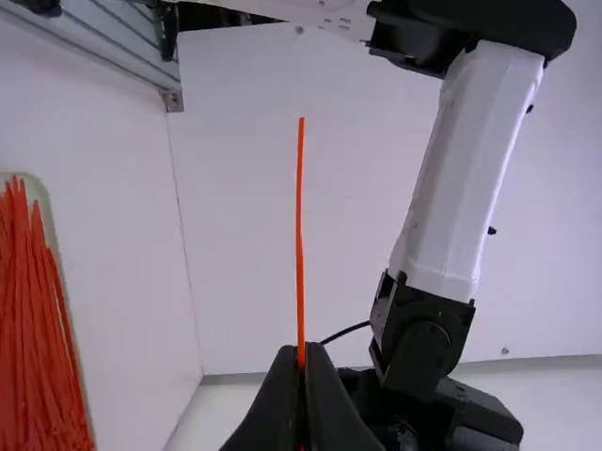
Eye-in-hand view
Of point (73, 247) and point (413, 372), which has the smaller depth?

point (413, 372)

Calculate the distance from point (80, 132) to point (311, 233). A rough figure will do.

48cm

Please tell me the depth of point (78, 137) as seen from the camera. A rough figure will do.

48cm

Please tell me the depth of point (283, 53) as seen from the camera. A rough figure will do.

76cm

How far do you reckon point (283, 53) is from point (12, 259)? A rough figure will do.

62cm

Looking at this photo, what's the depth of point (12, 259)? A rough figure will do.

36cm

Depth estimate for point (311, 233), please. A rough figure will do.

82cm

